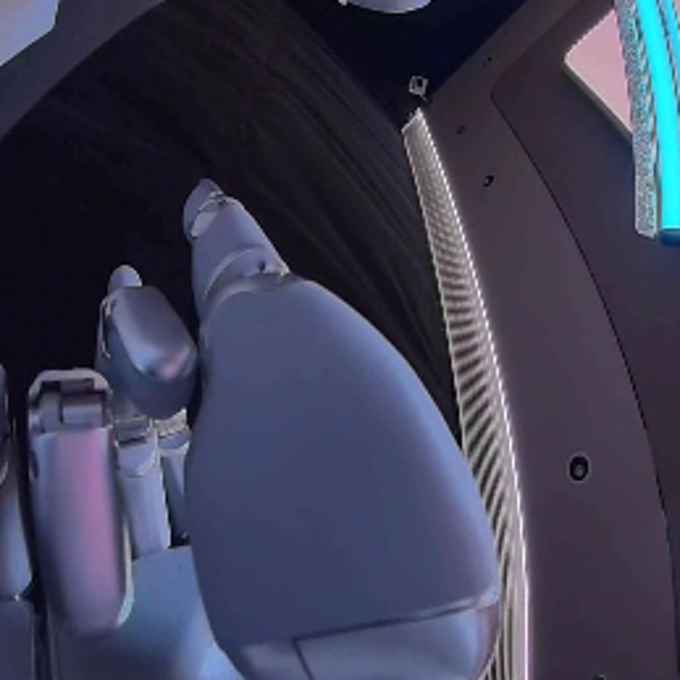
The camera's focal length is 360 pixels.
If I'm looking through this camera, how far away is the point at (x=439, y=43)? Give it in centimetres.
Somewhere near 253.9 cm.
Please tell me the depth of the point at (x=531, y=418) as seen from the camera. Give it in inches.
It's about 57.9 in away.
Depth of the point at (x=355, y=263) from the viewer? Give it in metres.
Estimated at 1.363 m.
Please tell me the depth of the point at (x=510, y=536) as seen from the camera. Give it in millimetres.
1302 mm or so.
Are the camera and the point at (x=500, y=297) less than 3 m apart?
Yes.
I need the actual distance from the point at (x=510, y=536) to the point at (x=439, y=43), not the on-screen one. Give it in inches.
That's roughly 109.4 in.
